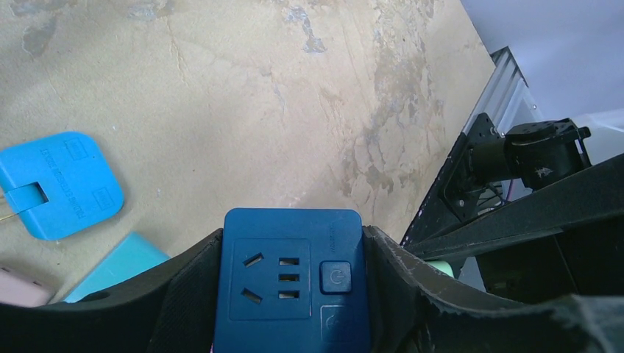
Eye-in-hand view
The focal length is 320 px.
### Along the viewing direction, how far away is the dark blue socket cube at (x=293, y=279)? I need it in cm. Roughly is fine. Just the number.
12

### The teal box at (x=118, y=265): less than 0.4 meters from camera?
yes

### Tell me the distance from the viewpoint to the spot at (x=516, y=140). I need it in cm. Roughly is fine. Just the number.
41

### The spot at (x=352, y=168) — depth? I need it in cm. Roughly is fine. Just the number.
37

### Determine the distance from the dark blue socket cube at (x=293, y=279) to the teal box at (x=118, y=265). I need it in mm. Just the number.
134

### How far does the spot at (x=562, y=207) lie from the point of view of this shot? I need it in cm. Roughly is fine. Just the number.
13

